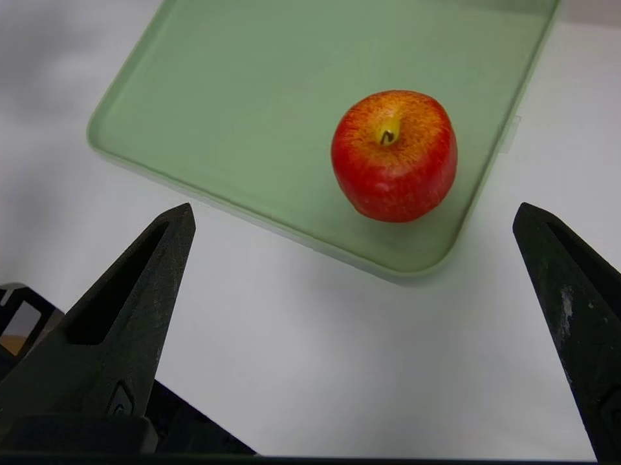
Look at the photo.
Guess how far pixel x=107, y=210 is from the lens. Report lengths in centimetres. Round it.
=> 39 cm
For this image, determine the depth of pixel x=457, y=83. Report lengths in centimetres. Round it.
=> 31 cm
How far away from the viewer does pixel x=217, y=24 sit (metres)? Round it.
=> 0.42 m
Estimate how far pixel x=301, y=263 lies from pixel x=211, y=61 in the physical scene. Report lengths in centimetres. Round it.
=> 23 cm
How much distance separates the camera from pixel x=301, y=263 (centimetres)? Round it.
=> 31 cm
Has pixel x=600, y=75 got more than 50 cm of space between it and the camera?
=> nope
